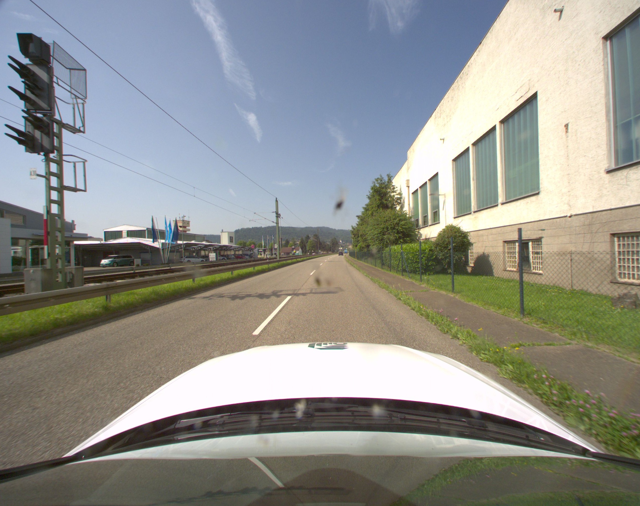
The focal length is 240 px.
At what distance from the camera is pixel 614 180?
6858 millimetres

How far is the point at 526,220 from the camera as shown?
10.1m

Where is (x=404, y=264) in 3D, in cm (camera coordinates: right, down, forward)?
(480, 75, 1438)

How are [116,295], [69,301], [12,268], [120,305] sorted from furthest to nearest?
[12,268] → [116,295] → [120,305] → [69,301]

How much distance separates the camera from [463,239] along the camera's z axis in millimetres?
11952

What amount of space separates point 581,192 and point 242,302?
1144 centimetres

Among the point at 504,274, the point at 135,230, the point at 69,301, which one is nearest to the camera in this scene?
the point at 69,301

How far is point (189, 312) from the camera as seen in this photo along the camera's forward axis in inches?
245

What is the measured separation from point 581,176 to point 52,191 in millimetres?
16354

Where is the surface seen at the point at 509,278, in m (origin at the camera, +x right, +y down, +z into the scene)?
(8.19, 1.19, 10.61)

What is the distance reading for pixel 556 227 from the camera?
8687mm

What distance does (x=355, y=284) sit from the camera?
37.0ft

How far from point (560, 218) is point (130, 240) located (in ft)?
179

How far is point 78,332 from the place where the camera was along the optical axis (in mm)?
4749

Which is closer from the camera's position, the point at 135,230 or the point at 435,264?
the point at 435,264

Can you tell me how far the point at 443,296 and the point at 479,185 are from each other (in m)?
9.56

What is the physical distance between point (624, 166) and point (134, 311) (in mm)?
13813

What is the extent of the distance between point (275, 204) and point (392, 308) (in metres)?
32.6

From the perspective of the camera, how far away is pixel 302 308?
6.68 meters

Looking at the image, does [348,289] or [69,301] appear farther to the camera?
[348,289]

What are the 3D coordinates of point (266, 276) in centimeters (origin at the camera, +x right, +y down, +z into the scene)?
(-372, 159, 1525)

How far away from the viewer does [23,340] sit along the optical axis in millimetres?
4107

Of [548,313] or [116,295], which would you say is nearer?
[548,313]
